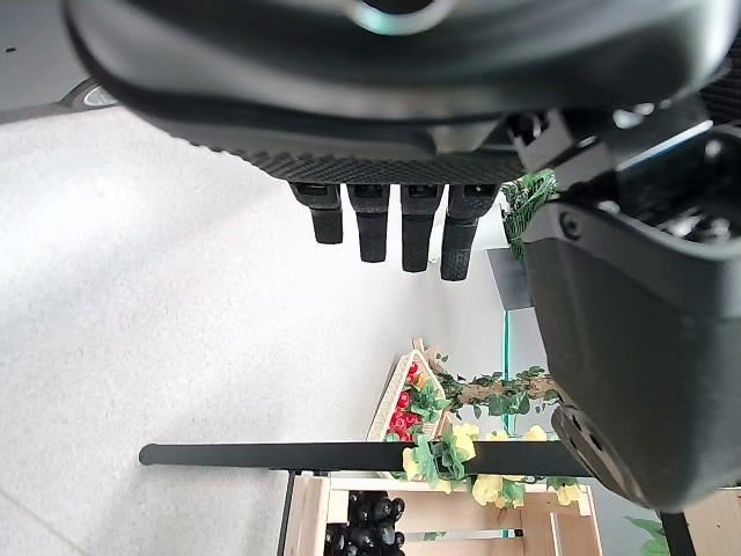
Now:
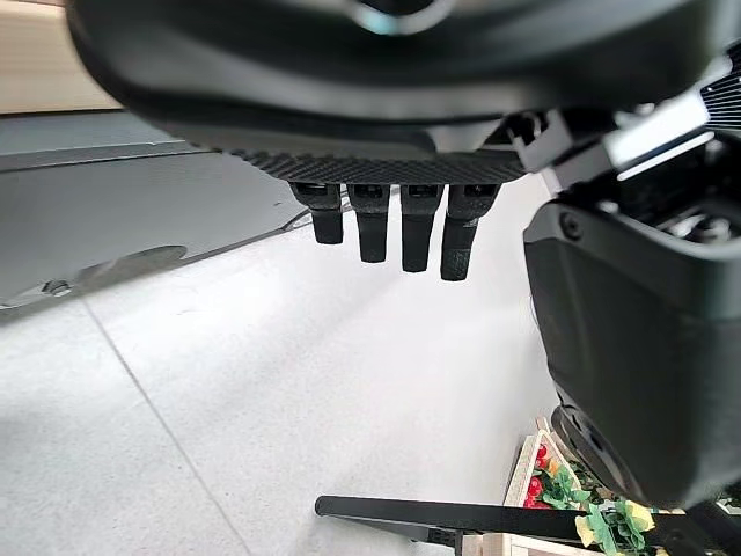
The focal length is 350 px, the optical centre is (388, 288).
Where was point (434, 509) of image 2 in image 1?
[267, 450]
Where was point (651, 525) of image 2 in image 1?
[472, 454]
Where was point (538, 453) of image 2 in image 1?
[410, 370]
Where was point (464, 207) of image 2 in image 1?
on the gripper
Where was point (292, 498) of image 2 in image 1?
[103, 452]
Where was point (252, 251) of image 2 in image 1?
[16, 131]
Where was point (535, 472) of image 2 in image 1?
[405, 387]
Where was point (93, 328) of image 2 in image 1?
out of view
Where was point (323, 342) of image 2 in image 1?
[148, 264]
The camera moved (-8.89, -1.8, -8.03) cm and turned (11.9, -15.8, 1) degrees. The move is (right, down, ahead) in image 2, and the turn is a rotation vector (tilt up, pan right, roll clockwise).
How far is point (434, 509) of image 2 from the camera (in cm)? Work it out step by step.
Same point in image 1: (267, 450)
Lens distortion: small
Without the rotation = (267, 450) rotated by (-11.9, 15.8, -1) degrees = (363, 538)
Shift in x = 363 - 434 = -71 px
Pixels from centre = 363 - 388 = -25 px
Depth = (focal length * move right - pixels from centre * move ahead) / shift = (350 * (-8.89) - (-25) * (-8.03)) / (-71) = (-3111.5 - 200.75) / (-71) = -3312.25 / (-71) = 46.7 cm
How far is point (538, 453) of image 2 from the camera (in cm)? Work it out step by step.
Same point in image 1: (410, 370)
Lens distortion: small
Without the rotation = (410, 370) rotated by (-11.9, 15.8, -1) degrees = (520, 459)
Shift in x = 520 - 538 = -18 px
Pixels from centre = 520 - 388 = 132 px
Depth = (focal length * move right - pixels from centre * move ahead) / shift = (350 * (-8.89) - 132 * (-8.03)) / (-18) = (-3111.5 - (-1059.96)) / (-18) = -2051.54 / (-18) = 114.0 cm
